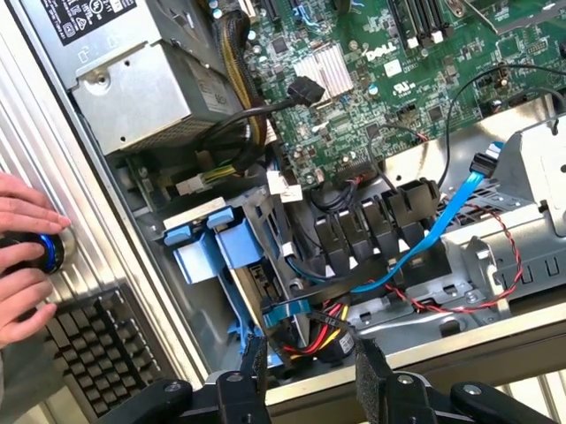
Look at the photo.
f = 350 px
Compute the norm of the vector from the surface at (337, 17) to the disk @ (213, 252). In cm, please. Round it.
Answer: approximately 24 centimetres
Could you figure out which of the surface at (40, 126) and the disk @ (213, 252) is farther away?
Answer: the surface at (40, 126)
Estimate the distance between the camera and the surface at (71, 111). In cm, please. Round it.
Answer: approximately 20 centimetres
